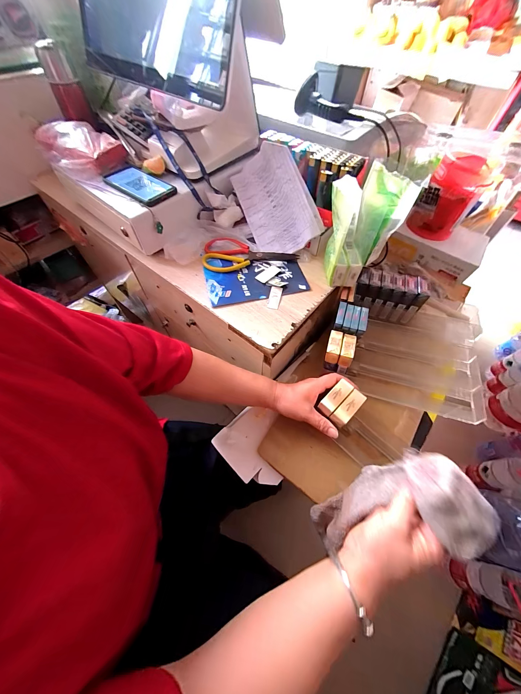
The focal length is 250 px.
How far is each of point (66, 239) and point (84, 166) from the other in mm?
558

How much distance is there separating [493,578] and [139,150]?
1.444 m

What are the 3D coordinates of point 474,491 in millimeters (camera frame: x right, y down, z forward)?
(230, 155, 264)

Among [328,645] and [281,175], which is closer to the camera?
[328,645]

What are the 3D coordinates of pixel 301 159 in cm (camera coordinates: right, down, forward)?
(8.6, -38.9, 51.3)

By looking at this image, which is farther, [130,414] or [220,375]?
[220,375]

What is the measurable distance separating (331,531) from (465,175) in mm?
848

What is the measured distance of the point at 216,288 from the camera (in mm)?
483

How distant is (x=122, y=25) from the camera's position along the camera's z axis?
28.63 inches

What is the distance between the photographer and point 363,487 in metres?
0.334

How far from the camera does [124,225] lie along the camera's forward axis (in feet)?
1.611

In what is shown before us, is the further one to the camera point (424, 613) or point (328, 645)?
point (424, 613)

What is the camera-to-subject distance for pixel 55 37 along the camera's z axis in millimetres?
531

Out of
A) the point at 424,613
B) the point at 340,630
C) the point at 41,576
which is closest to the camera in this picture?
the point at 41,576

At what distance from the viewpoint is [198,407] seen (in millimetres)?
675

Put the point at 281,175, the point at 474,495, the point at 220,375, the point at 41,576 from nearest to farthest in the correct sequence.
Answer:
1. the point at 41,576
2. the point at 474,495
3. the point at 220,375
4. the point at 281,175

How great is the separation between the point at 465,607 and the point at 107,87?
5.846ft

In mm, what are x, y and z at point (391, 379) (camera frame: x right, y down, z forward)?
(260, 65, 491)

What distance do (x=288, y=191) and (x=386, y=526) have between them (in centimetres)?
55.1

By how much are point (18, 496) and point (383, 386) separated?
0.514 metres

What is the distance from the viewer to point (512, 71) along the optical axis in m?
1.605

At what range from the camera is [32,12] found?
58.5cm

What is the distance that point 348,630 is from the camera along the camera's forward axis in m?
0.224
